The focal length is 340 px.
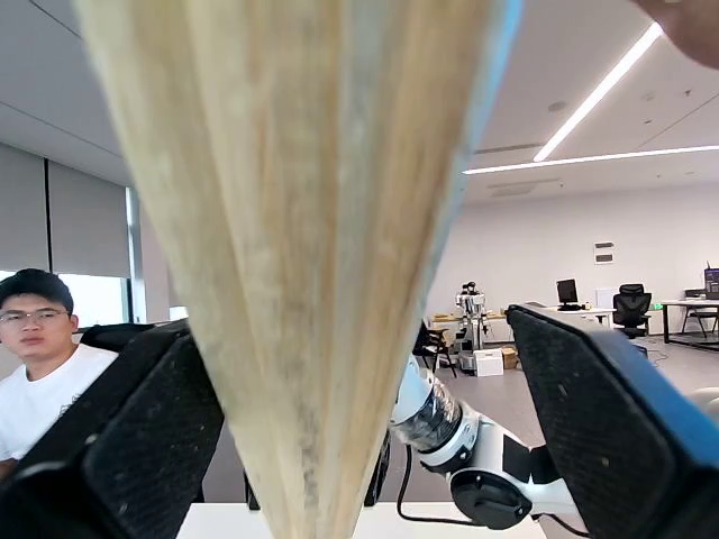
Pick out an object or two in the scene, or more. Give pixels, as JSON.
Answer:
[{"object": "monitor", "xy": [566, 291]}]

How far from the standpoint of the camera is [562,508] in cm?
34.2

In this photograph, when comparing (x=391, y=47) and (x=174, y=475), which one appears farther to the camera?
(x=174, y=475)

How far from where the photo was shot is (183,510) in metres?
0.071

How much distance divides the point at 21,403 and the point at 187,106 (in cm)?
145.5

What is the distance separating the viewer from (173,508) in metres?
0.065

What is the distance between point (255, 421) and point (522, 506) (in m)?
0.364

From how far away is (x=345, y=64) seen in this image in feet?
0.136

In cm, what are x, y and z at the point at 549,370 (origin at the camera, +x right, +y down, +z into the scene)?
(4.0, 1.8, 7.7)

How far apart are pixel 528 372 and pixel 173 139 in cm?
9.1

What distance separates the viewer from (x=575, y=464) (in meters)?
0.069

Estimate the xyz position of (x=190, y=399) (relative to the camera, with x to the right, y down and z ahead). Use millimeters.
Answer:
(-37, 22, 70)

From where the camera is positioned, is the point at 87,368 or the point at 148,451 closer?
the point at 148,451

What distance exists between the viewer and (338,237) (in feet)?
0.158

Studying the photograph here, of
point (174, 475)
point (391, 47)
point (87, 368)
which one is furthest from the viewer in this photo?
point (87, 368)

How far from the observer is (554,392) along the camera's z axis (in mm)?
76

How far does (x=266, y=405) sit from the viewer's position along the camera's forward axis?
2.71 inches

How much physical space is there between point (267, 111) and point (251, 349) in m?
0.039
